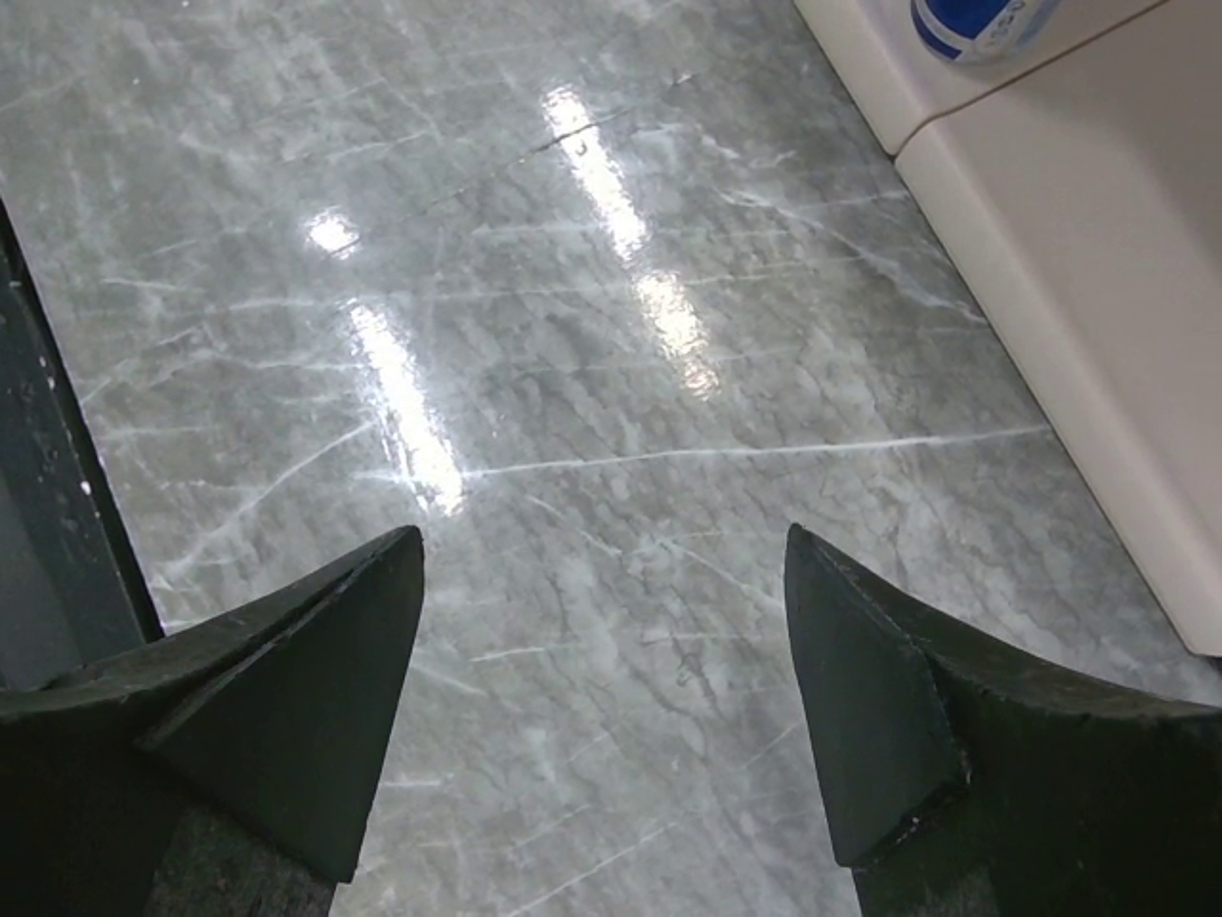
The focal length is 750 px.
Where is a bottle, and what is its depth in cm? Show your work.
Location: (961, 29)
Edges: (917, 31), (1039, 31)
Span in the image = 1039 − 917 = 122 px
True span ≈ 4.4 cm
Depth = focal length × true span / span in the image = 750 × 4.4 / 122 = 27.0 cm
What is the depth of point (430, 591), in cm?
31.6
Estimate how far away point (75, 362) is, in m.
0.340
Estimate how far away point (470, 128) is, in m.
0.338
